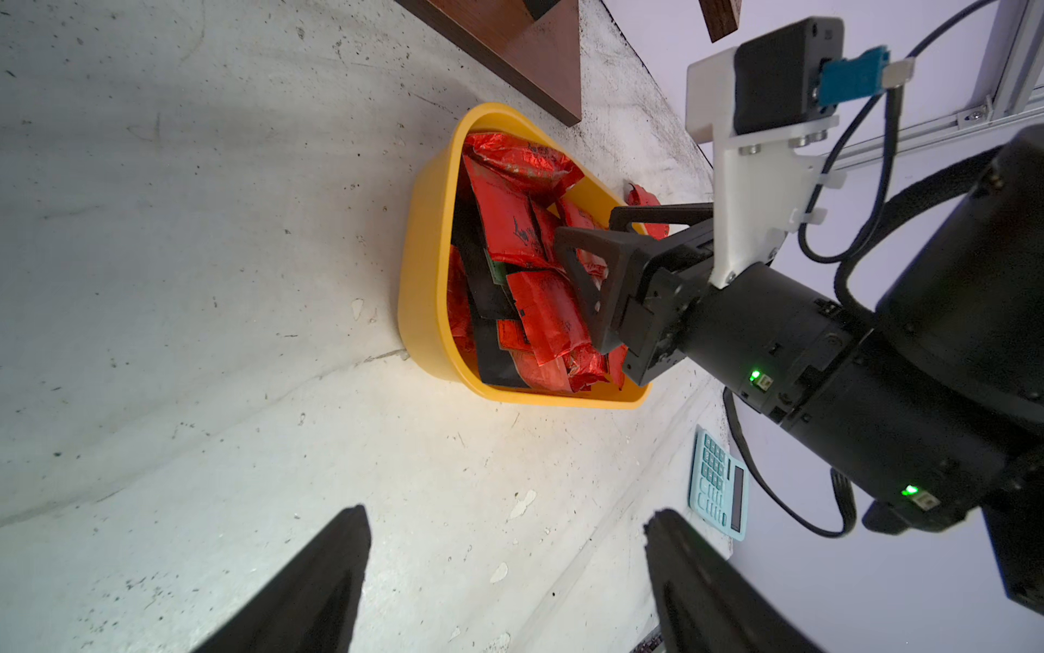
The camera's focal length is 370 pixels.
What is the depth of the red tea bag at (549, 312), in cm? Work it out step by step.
Physical span: about 5.3 cm
Edge pixels: (534, 270), (564, 354)
Apparent span = sqrt((564 - 534)^2 + (354 - 270)^2) = 89 px
Distance from the camera = focal length * physical span / apparent span = 370 * 5.3 / 89 = 22.0 cm
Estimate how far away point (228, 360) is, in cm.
16.7
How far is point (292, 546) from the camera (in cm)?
18.1
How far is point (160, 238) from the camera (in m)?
0.154
